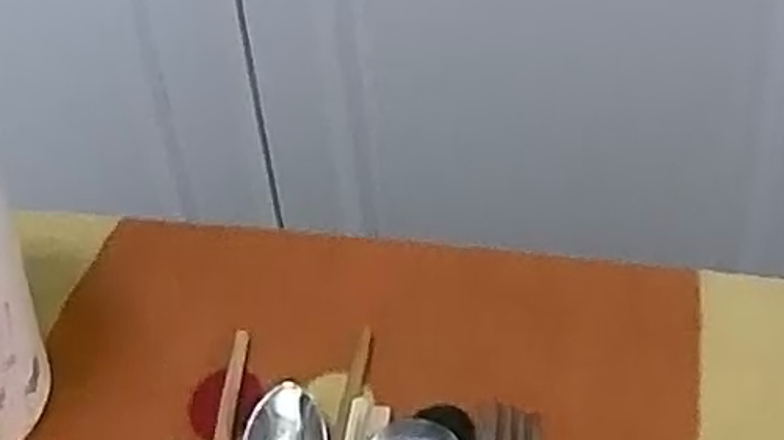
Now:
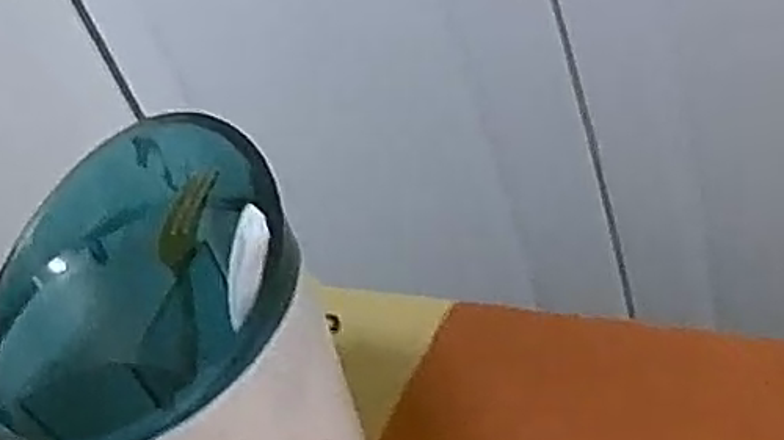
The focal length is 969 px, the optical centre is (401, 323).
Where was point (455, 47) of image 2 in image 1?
[138, 18]
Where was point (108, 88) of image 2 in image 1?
out of view
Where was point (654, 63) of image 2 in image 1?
[323, 35]
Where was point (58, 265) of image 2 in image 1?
out of view
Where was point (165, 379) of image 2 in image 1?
out of view
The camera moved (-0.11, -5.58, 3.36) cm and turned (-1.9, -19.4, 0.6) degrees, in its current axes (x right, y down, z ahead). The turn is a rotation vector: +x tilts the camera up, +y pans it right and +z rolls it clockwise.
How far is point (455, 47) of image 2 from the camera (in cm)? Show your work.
In image 1: (138, 18)
Lens distortion: too large to triangulate
Depth ≈ 67.9 cm
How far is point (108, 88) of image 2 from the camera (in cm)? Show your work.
In image 1: out of view, so can't triangulate
Depth ≈ 87.6 cm
